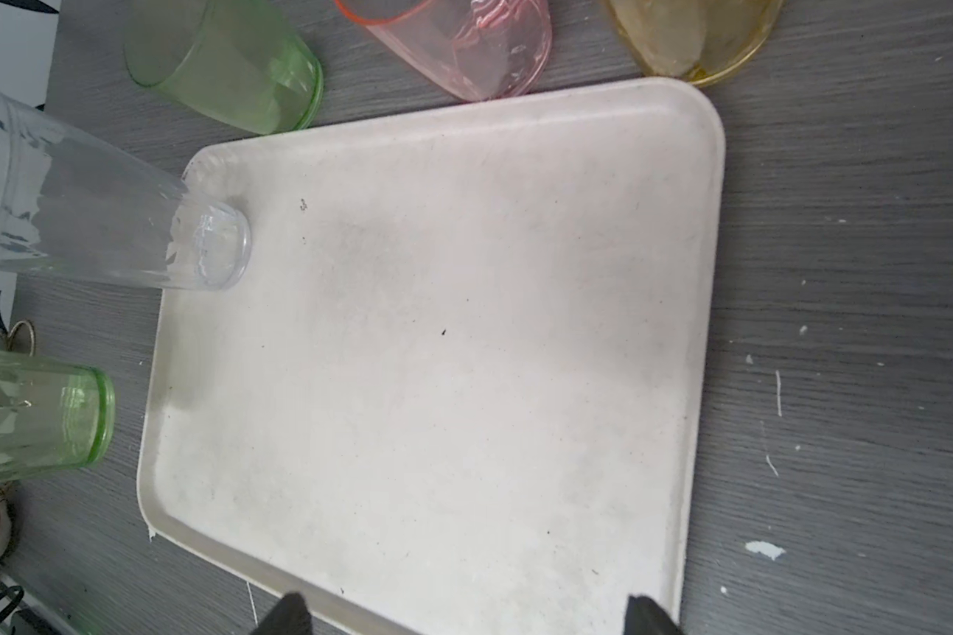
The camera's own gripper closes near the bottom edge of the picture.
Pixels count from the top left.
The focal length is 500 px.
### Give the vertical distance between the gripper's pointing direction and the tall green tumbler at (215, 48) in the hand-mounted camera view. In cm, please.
Up 9.8 cm.

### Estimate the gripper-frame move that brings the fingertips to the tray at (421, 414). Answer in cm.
Left 3.2 cm, down 6.8 cm, forward 16.1 cm.

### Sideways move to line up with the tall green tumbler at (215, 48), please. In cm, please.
Left 14.2 cm.

